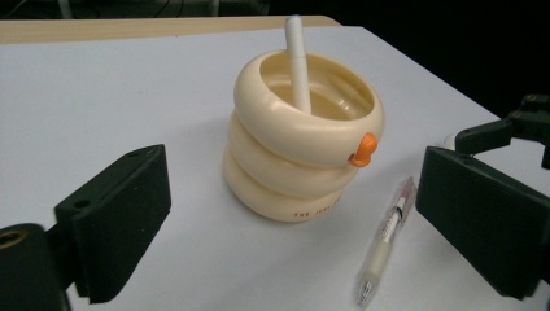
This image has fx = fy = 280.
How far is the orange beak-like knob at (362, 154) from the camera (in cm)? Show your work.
Actual size ≈ 2.0 cm
Edge pixels: (355, 165), (374, 138)
Size in pixels = √((374 - 355)² + (165 - 138)²) = 33 px
Distance = focal length × actual size / size in pixels = 280 × 2.0 / 33 = 17.0 cm
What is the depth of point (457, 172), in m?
0.079
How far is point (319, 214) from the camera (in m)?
0.213
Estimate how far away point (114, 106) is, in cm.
26.1
